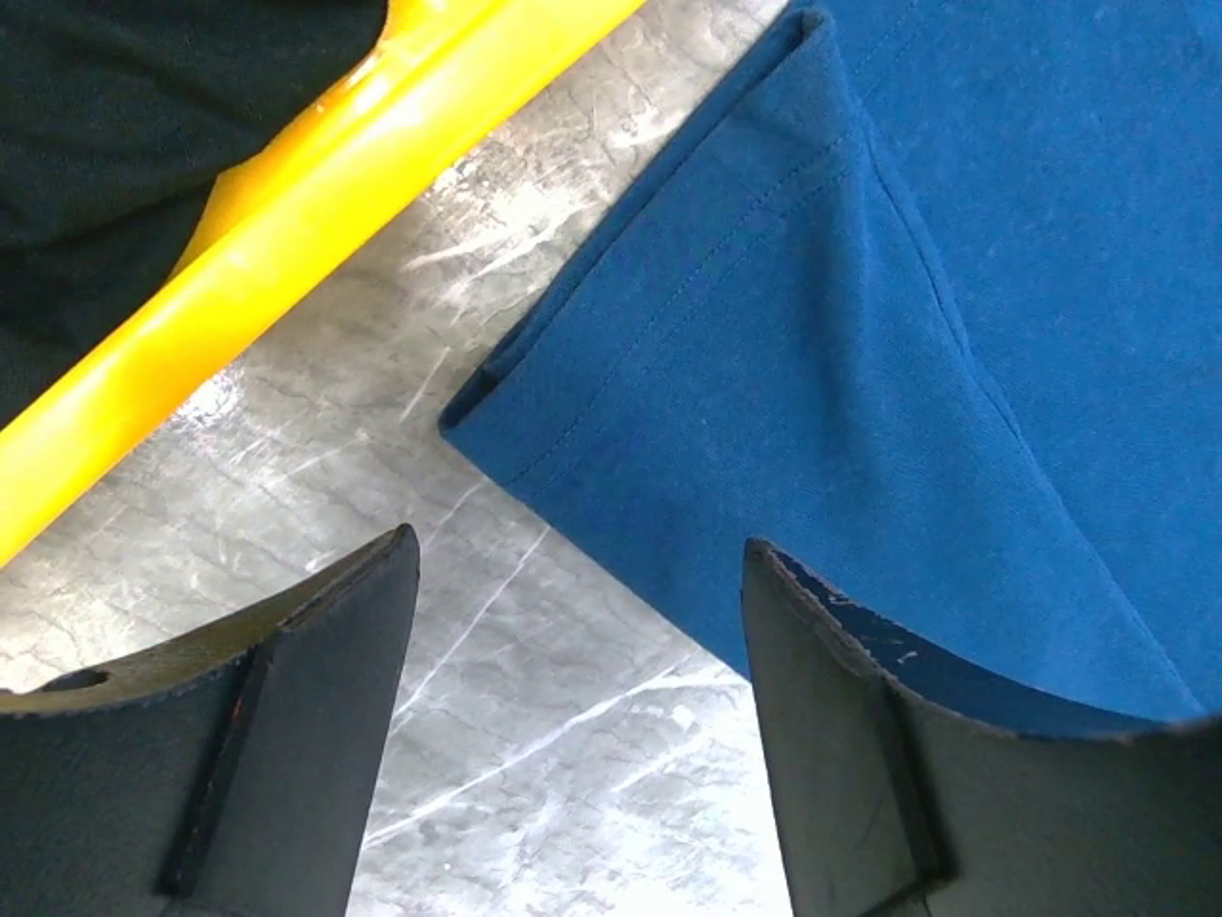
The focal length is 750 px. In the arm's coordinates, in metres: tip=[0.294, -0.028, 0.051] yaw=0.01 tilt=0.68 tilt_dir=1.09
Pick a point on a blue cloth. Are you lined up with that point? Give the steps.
Blue cloth: at (888, 329)
Spot straight below the gripper: (533, 497)
Error right in the image: about 0.097 m
Error up in the image: about 0.038 m
Image right, in the arm's axes = (cos(yaw), sin(yaw)) = (cos(0.01), sin(0.01)) = (1.000, 0.010)
Image up, in the arm's axes = (-sin(yaw), cos(yaw)) = (-0.010, 1.000)
Move = error right * image right + error up * image up = 0.097 * (1.000, 0.010) + 0.038 * (-0.010, 1.000) = (0.097, 0.039) m
Goal = tip + move = (0.294, -0.028) + (0.097, 0.039) = (0.391, 0.011) m
Distance to move = sqrt(0.097^2 + 0.039^2) = 0.105 m
Lined up (within 0.02 m)? 0.105 >= 0.02, so no
